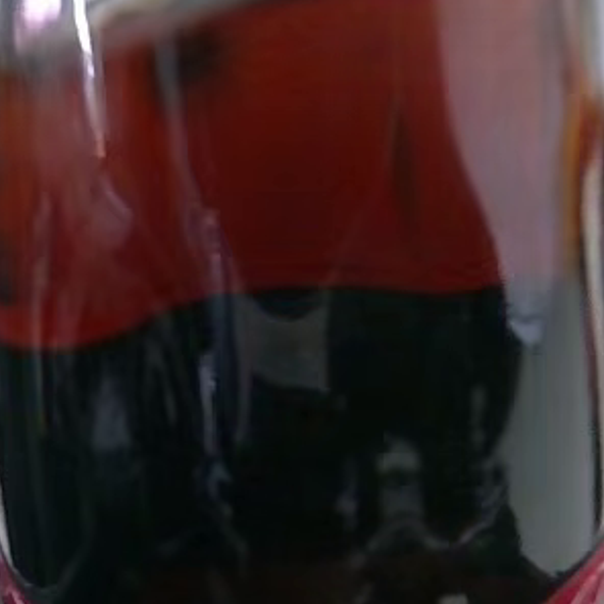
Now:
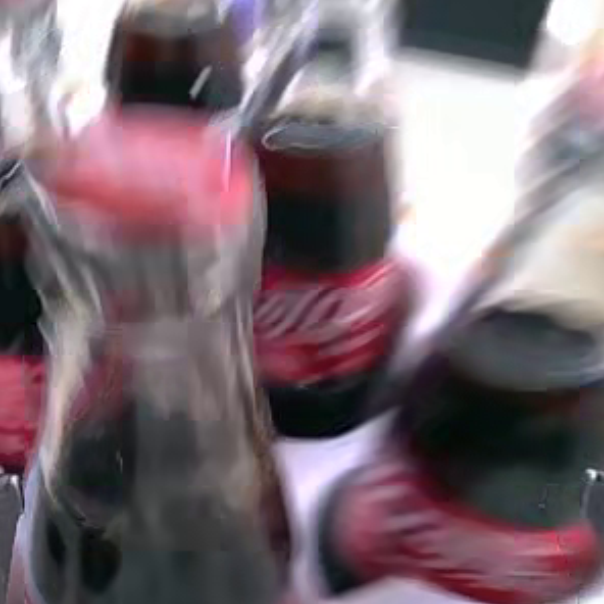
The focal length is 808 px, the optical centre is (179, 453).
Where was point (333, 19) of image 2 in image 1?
out of view
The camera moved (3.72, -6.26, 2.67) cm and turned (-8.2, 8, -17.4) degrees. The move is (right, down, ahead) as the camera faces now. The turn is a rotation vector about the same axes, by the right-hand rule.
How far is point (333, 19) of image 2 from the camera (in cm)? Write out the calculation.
In image 1: out of view, so can't triangulate
Depth by eye ≈ 17.0 cm
